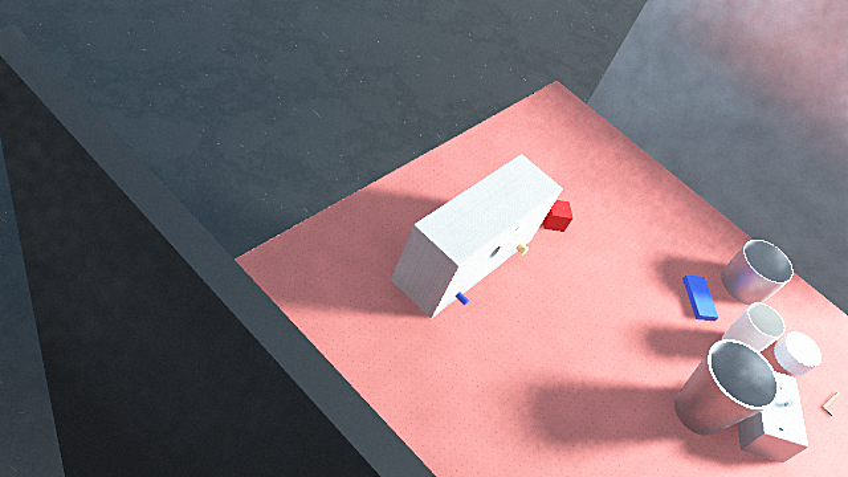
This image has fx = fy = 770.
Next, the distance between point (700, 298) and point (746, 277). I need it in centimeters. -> 6.7 centimeters
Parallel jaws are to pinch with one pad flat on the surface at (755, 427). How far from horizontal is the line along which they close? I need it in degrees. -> 0 degrees
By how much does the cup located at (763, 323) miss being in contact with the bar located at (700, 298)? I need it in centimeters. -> 1.8 centimeters
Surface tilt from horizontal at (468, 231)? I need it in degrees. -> 0 degrees
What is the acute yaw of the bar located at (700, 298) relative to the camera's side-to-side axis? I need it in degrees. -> 86 degrees
